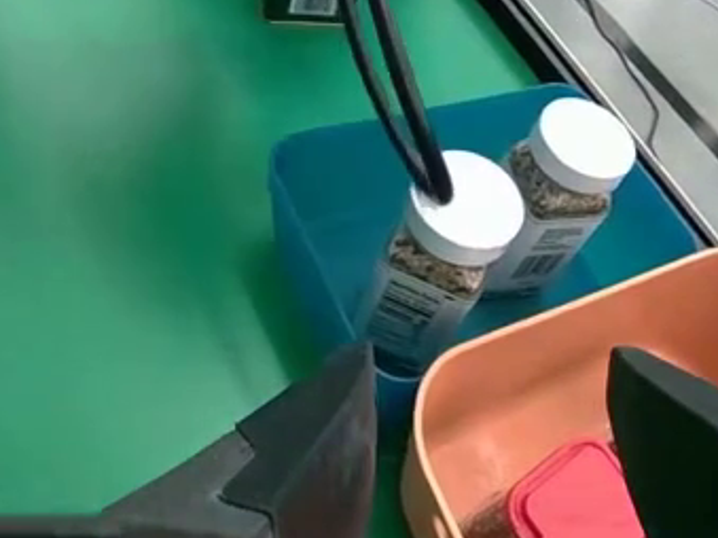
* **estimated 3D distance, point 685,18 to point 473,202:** 231.8 centimeters.
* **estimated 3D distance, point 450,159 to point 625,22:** 211.5 centimeters.
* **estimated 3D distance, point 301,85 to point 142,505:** 38.7 centimeters.
